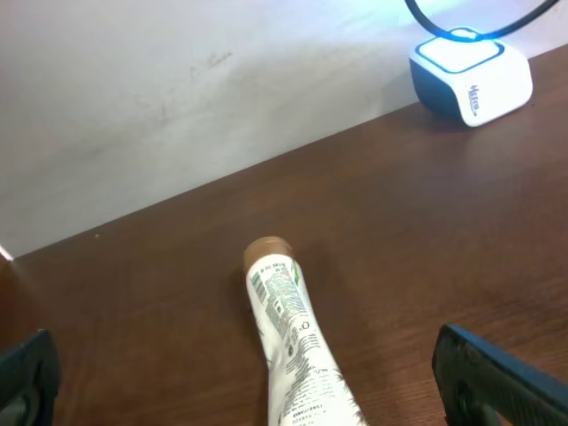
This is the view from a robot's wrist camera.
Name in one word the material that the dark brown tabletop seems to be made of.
Wood

So which is further, the surface at (128, 141) or the surface at (69, 391)? Reply in plain English.
That's the surface at (128, 141).

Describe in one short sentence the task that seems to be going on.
The gripper seems to be reaching for the white tube, perhaps to pick it up and scan it.

Which is farther away in this picture, the surface at (150, 273) or the surface at (470, 392)? Reply in plain English.
My answer is the surface at (150, 273).

Find which of the scanner at (470, 81) and the white tube at (289, 331) lies farther from the camera. Reply in plain English.
The scanner is deeper.

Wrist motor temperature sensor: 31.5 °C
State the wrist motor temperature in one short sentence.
The wrist motor temperature is 31.5 °C.

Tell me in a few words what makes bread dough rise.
Gas produced by yeast

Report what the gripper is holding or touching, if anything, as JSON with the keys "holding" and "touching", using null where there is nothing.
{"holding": null, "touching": null}

